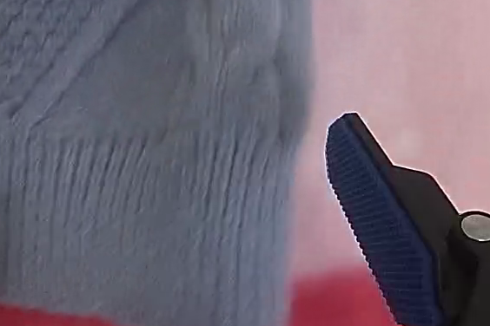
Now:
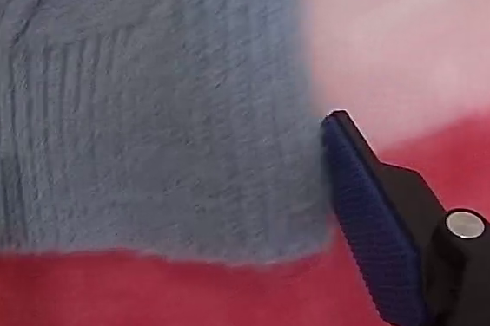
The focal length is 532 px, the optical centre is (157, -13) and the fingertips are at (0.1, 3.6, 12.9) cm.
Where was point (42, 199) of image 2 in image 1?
[39, 267]
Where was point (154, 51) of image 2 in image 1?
[165, 171]
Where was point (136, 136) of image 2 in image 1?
[135, 238]
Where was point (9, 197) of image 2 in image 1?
[9, 258]
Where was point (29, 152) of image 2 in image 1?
[34, 226]
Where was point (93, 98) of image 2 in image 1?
[101, 194]
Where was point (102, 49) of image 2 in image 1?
[115, 153]
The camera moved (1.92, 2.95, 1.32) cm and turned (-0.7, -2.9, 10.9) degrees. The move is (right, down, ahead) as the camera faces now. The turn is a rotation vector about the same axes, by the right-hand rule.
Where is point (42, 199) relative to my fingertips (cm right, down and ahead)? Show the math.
Match in image 1: (39, 267)
Lens distortion: significant, but it mostly cancels in the depth
Without the rotation = (39, 267) rotated by (0.7, 2.9, -10.9) degrees = (121, 271)
Parallax in x = 121 - 42 = 79 px
Pixels from centre = 121 - 157 = -36 px
Depth = (focal length * move right - pixels from centre * move ahead) / parallax = (532 * 1.92 - (-36) * 1.32) / 79 = (1021.44 - (-47.52)) / 79 = 1068.96 / 79 = 13.5 cm
Right of the camera ≈ -3.2 cm
Down from the camera ≈ 5.8 cm
From the fingertips = (right, down, depth) - fingertips = (-3.2, 5.8, 13.5) - (0.1, 3.6, 12.9) = (-3.3, 2.2, 0.6) cm
If I closed now, would that point be between the fingertips? no
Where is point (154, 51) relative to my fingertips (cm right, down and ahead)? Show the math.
Match in image 1: (165, 171)
Lens distortion: small
Without the rotation = (165, 171) rotated by (0.7, 2.9, -10.9) degrees = (226, 157)
Parallax in y = 157 - 51 = 106 px
Pixels from centre = 157 - (-13) = 170 px
Depth = (focal length * move down - pixels from centre * move ahead) / parallax = (532 * 2.95 - 170 * 1.32) / 106 = (1569.4 - 224.4) / 106 = 1345 / 106 = 12.7 cm
Right of the camera = (x - centre x) * depth / focal length = (154 - 157) * 12.7 / 532 = -0.1 cm
Down from the camera = (y - centre y) * depth / focal length = (51 - (-13)) * 12.7 / 532 = 1.5 cm
From the fingertips = (right, down, depth) - fingertips = (-0.1, 1.5, 12.7) - (0.1, 3.6, 12.9) = (-0.2, -2.1, -0.2) cm
If I closed now, would that point be between the fingertips? no
